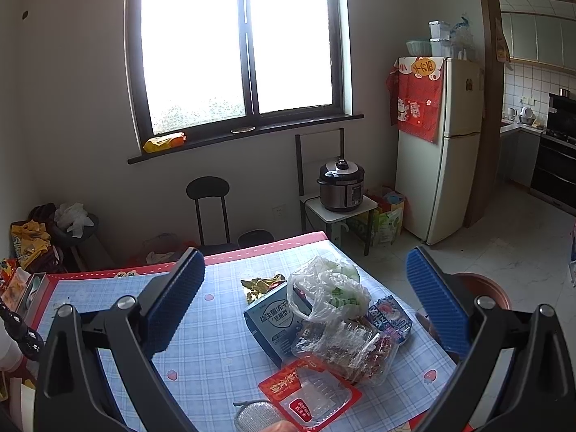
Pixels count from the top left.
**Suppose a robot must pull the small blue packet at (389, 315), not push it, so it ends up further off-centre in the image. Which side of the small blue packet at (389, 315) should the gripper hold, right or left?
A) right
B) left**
A

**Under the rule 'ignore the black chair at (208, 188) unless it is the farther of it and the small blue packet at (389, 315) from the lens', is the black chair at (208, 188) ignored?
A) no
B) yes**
A

